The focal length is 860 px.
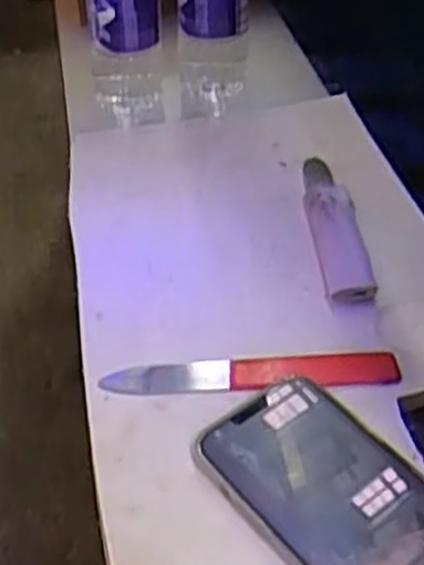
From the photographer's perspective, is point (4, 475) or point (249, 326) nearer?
point (249, 326)

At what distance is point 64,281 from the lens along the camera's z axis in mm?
1589

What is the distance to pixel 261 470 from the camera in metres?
0.438

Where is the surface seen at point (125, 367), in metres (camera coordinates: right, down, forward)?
(-0.050, 0.049, 0.504)

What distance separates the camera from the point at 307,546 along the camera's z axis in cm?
41.3

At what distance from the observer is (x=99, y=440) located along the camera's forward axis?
1.538 ft

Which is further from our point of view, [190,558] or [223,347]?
[223,347]

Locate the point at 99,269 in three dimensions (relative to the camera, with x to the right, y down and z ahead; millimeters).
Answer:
(-75, -9, 566)

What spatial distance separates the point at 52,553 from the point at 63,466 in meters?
0.134

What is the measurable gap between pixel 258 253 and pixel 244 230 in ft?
0.081

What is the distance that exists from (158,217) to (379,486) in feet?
0.843

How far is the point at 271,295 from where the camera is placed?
0.544 metres

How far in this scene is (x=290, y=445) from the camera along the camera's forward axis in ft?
1.464

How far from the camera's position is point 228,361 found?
50.4cm

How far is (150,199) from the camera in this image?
62.3 cm

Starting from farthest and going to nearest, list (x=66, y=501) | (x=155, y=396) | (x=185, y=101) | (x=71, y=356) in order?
(x=71, y=356) → (x=66, y=501) → (x=185, y=101) → (x=155, y=396)

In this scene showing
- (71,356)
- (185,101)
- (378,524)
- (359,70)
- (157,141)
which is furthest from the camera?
(71,356)

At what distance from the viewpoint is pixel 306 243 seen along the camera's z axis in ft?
1.879

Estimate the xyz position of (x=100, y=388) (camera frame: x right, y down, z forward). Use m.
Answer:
(-0.064, 0.060, 0.496)

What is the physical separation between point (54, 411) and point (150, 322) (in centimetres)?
88.7

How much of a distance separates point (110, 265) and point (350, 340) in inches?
6.52

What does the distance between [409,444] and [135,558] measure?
15.3 cm

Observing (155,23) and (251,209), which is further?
(155,23)
